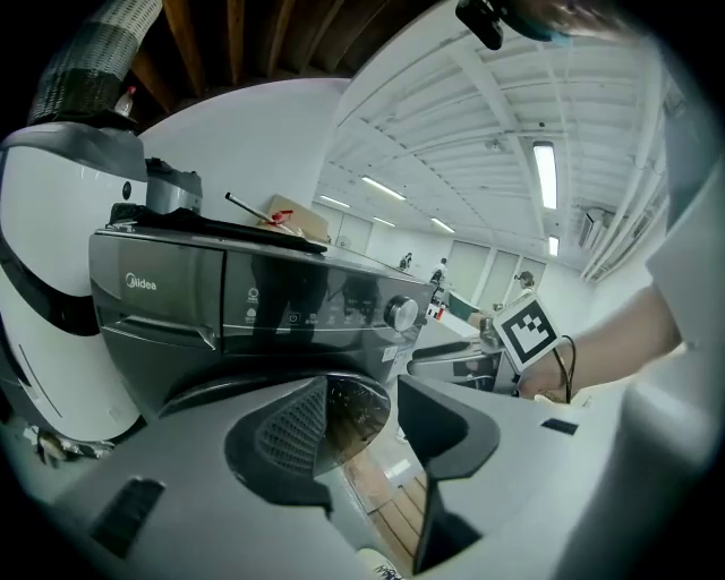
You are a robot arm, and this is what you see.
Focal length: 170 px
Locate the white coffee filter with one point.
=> Not found.
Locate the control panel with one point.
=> column 284, row 300
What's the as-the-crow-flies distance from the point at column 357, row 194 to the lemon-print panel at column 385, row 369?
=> Can't see any lemon-print panel.
